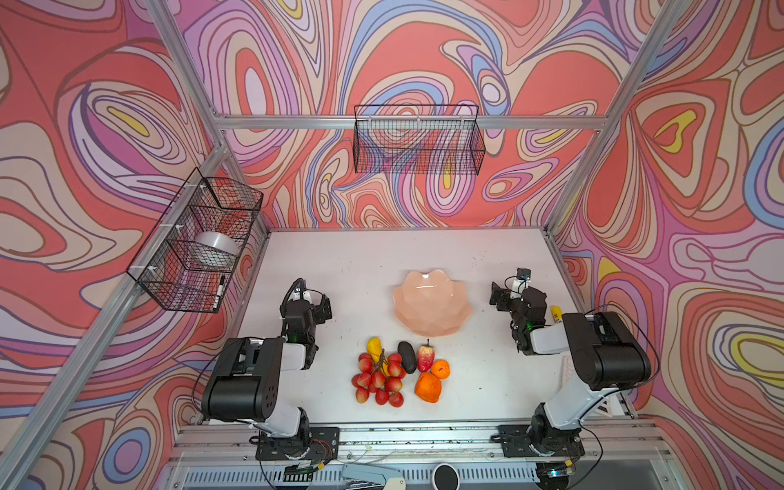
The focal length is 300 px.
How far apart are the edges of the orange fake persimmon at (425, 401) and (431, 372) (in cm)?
7.3
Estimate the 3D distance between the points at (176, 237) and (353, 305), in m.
0.585
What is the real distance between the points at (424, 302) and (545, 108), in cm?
71.6
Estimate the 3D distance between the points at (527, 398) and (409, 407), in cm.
32.2
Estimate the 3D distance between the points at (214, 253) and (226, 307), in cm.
36.4
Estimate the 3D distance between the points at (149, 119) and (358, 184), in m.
0.610
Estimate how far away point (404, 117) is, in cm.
92.2
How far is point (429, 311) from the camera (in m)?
0.994
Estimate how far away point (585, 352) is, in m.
0.503
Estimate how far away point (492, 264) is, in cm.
113.0
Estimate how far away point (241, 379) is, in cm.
46.6
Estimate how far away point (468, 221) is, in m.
1.270
